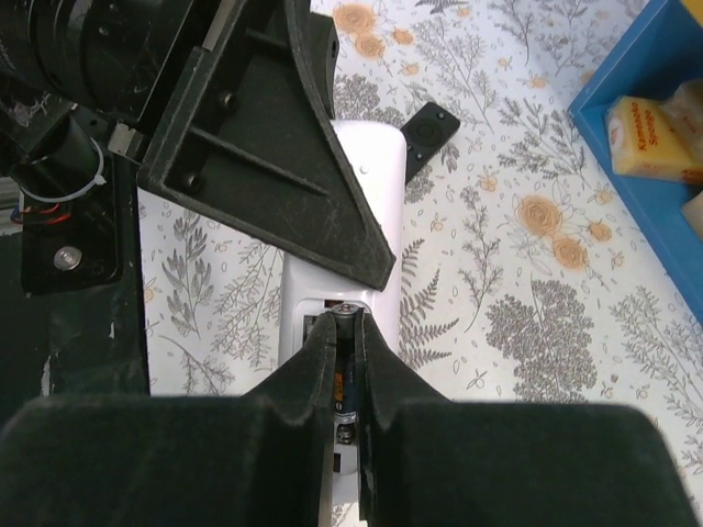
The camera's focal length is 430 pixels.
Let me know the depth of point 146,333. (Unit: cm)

31.5 cm

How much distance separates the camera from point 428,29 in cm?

45.2 cm

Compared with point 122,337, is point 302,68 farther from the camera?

Nope

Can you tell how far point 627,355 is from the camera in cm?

33.7 cm

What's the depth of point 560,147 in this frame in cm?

40.7 cm

